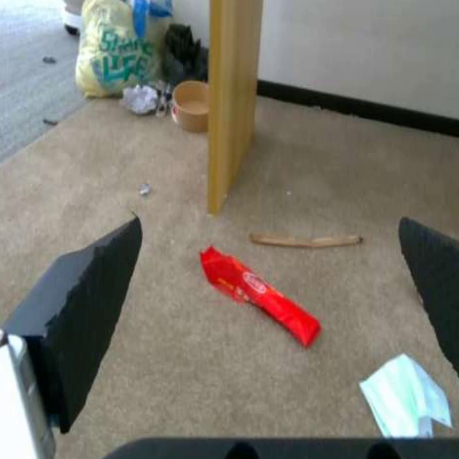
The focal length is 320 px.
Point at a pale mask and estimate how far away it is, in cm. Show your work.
Location: (408, 396)
Opposite edges: (373, 416), (438, 385)
Size in pixels = sqrt((438 - 373)^2 + (416 - 385)^2) = 72 px
True size: about 9.7 cm
Distance = focal length * true size / size in pixels = 320 * 9.7 / 72 = 43.1 cm
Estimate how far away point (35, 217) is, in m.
0.69
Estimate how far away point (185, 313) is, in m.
0.56
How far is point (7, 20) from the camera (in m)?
1.71
